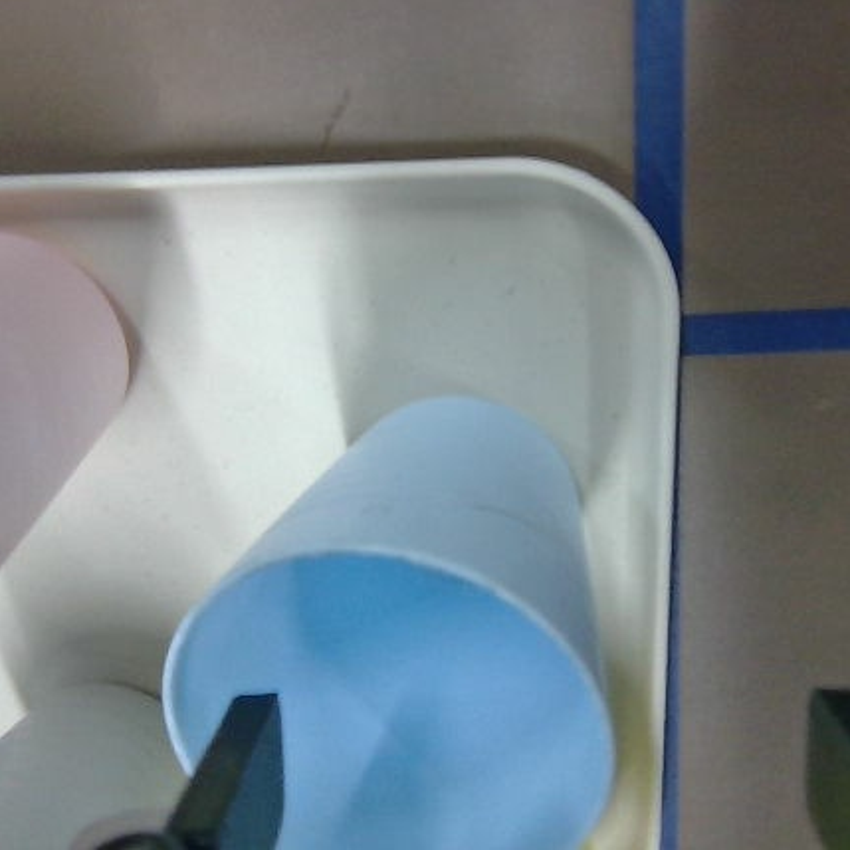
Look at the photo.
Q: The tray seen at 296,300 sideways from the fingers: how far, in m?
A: It comes to 0.055 meters to the left.
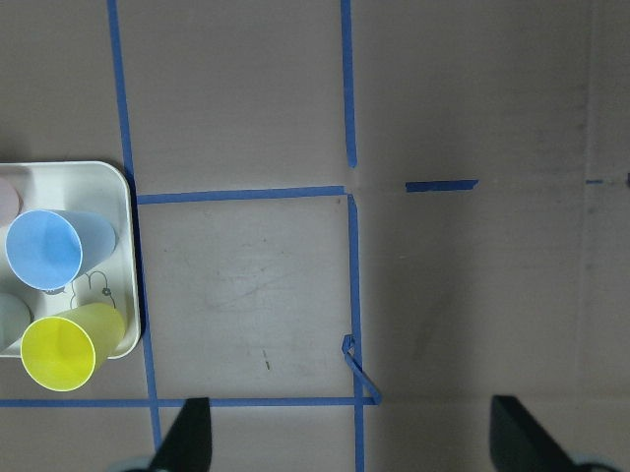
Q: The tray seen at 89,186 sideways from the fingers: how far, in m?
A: It comes to 0.261 meters to the left.
